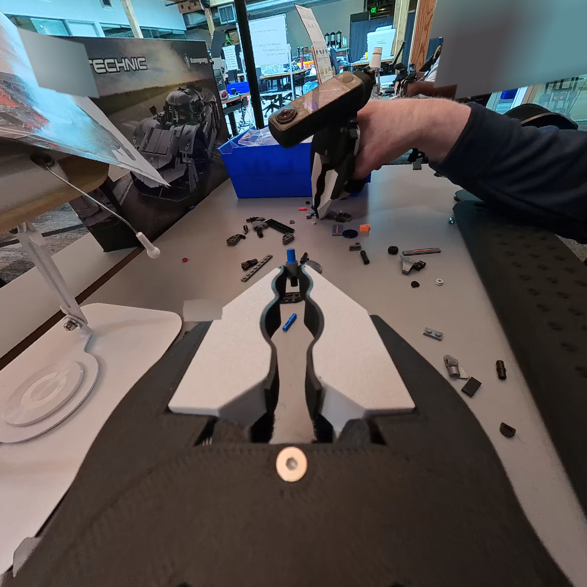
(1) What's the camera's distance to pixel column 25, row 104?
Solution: 166 millimeters
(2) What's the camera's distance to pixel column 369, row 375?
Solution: 72 millimeters
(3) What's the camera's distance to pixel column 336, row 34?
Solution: 4979 millimeters
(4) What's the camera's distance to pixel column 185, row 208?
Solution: 524 millimeters
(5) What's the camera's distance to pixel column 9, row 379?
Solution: 249 millimeters
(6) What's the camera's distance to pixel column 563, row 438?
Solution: 161 millimeters
